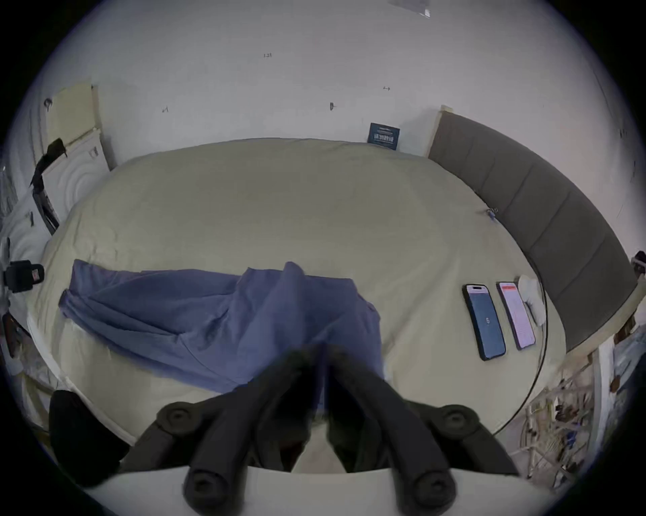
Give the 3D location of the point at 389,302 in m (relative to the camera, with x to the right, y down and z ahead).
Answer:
(0.099, 0.067, 0.270)

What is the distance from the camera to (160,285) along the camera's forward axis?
0.657 ft

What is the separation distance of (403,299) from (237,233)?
0.309 meters

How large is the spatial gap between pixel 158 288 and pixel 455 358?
1.437 feet

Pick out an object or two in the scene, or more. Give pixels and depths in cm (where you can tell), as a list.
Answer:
- pale green bedsheet (278,209): 38.9 cm
- padded headboard (545,224)
- short-sleeved shirt (216,314)

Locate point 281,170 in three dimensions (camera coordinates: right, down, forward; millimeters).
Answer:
(-126, -267, 529)

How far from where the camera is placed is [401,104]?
2.459ft

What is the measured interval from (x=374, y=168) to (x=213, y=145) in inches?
31.26

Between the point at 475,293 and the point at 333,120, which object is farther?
the point at 333,120

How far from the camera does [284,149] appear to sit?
2.233 feet

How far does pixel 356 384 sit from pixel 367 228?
0.337m

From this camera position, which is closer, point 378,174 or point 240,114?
point 378,174

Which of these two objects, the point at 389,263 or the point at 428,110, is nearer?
the point at 389,263

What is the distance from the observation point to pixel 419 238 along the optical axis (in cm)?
36.9

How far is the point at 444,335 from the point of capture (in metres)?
0.239

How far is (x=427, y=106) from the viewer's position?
73.4 cm

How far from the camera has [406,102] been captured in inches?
28.91

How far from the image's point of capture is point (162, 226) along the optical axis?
12.80 inches
